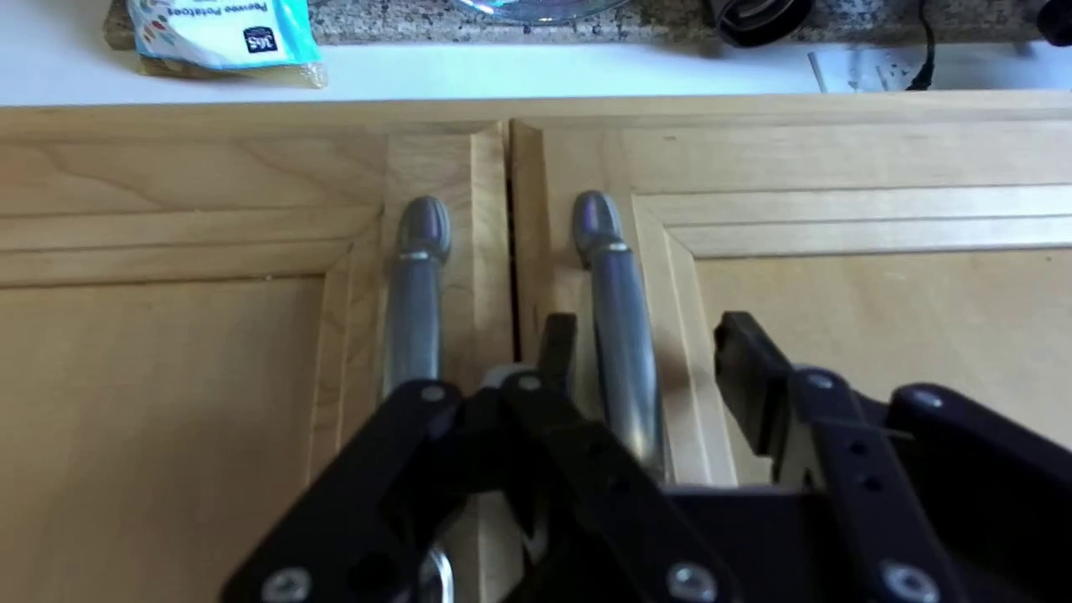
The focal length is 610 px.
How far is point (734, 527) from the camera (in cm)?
8.9
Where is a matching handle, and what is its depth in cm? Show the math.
Location: (620, 308)
Edge pixels: (597, 341), (649, 331)
Size in the image = √((649 - 597)² + (341 - 331)²) = 53 px
Physical size ≈ 1.3 cm
Distance from the camera = focal length · physical size / size in the image = 610 · 1.3 / 53 = 15.0 cm
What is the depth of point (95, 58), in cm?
64.5
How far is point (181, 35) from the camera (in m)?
0.577
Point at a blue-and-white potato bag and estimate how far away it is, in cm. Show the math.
Location: (203, 38)
Edge pixels: (136, 43), (315, 43)
Size in the image = 315 - 136 = 179 px
Physical size ≈ 16.9 cm
Distance from the camera = focal length · physical size / size in the image = 610 · 16.9 / 179 = 57.6 cm
